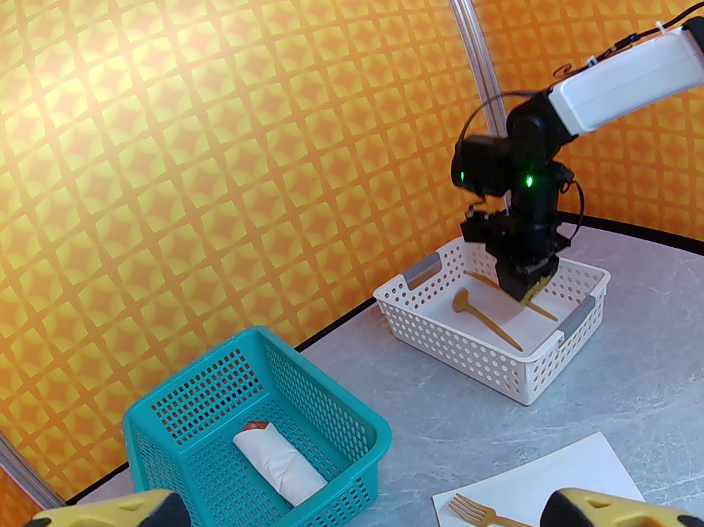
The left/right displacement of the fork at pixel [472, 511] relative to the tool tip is 13.0 cm right.
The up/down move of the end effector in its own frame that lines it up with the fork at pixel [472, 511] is 26.3 cm down.
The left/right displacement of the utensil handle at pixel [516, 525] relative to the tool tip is 16.6 cm right.
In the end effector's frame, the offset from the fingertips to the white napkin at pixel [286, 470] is 6.1 cm left, 29.0 cm down and 25.5 cm forward.
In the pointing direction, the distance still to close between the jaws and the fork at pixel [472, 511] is 16.2 cm.
